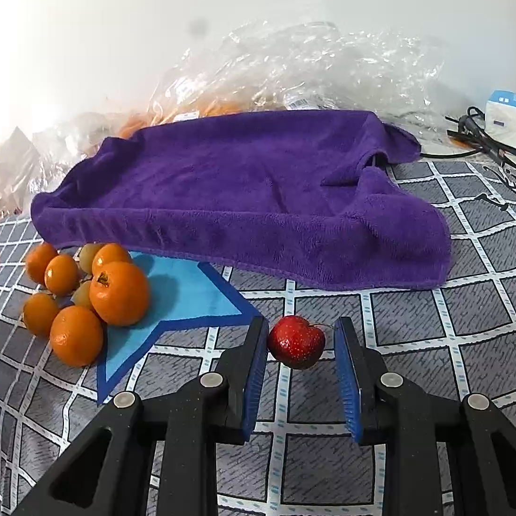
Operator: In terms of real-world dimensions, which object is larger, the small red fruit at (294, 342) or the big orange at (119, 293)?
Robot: the big orange
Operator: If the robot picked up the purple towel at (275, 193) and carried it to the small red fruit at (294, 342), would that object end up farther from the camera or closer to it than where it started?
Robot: closer
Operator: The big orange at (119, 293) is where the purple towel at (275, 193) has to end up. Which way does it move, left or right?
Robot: left
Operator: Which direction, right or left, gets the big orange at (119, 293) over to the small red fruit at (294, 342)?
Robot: right
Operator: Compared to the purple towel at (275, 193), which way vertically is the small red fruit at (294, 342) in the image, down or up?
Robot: down
